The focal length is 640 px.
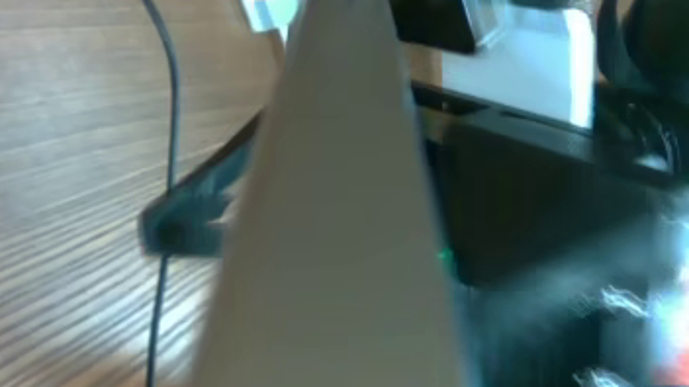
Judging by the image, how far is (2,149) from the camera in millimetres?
339

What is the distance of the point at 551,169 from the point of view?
5.76 inches

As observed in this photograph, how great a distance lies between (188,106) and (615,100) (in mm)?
331

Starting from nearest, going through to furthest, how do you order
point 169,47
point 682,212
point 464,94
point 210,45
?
1. point 682,212
2. point 464,94
3. point 169,47
4. point 210,45

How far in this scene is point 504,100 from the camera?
17.9 centimetres

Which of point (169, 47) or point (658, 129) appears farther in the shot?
point (169, 47)

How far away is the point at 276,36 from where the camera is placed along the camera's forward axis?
567 millimetres

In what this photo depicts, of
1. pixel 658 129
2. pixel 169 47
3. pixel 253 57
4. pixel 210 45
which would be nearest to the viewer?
pixel 658 129

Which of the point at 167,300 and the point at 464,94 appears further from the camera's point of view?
the point at 167,300

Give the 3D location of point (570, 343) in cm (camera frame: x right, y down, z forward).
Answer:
(4.8, 3.2, 13.7)

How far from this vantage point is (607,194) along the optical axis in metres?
0.134

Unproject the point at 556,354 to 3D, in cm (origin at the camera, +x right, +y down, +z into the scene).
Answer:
(4.5, 3.4, 13.8)

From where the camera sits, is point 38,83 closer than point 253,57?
Yes

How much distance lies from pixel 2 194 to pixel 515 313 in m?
0.303

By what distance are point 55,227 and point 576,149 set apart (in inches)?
12.35

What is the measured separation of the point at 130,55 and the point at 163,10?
4.7cm

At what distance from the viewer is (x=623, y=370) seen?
0.458 feet

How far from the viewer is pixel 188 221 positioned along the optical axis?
0.618 feet

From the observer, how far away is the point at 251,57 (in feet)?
1.743

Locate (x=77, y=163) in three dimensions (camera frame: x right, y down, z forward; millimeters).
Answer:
(-160, -19, 381)

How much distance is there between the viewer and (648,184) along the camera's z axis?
0.131 m

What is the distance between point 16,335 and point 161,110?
0.171 metres

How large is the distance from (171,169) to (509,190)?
0.340m
